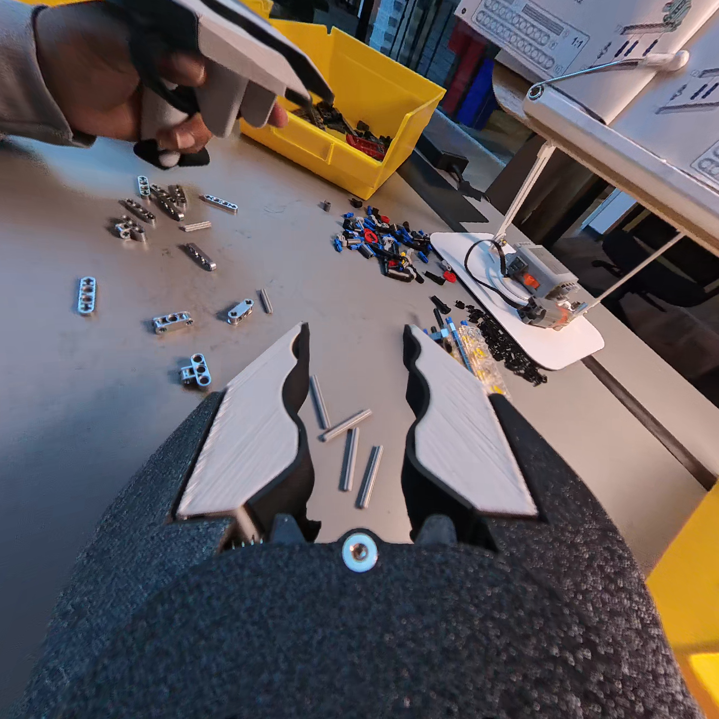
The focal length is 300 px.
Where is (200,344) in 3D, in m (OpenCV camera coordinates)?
(-0.105, -0.010, 0.199)

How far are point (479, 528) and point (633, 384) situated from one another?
1.362 feet

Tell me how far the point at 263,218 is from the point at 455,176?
0.460 meters

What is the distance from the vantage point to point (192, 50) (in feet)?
0.580

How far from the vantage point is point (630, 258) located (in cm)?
152.8

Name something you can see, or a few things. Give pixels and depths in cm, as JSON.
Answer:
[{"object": "grey table", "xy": [272, 264], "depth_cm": 26.7}, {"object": "small engine block assembly", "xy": [472, 352], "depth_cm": 22.3}, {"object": "yellow bin", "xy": [389, 117], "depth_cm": 54.1}]

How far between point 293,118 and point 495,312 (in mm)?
317

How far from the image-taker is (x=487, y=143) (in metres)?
4.012

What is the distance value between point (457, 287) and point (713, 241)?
0.195 metres

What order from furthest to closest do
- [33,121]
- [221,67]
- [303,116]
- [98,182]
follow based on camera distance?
[303,116]
[98,182]
[33,121]
[221,67]

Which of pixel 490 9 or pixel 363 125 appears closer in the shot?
pixel 490 9

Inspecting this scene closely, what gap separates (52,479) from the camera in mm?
136

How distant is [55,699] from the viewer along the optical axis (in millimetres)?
40

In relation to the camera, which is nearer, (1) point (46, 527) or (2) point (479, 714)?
(2) point (479, 714)

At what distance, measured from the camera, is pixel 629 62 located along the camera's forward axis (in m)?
0.227

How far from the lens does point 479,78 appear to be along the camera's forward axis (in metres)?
3.902

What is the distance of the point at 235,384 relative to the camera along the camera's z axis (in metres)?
0.097

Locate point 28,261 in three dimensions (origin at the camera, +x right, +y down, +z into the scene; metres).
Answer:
(-0.211, -0.062, 0.192)
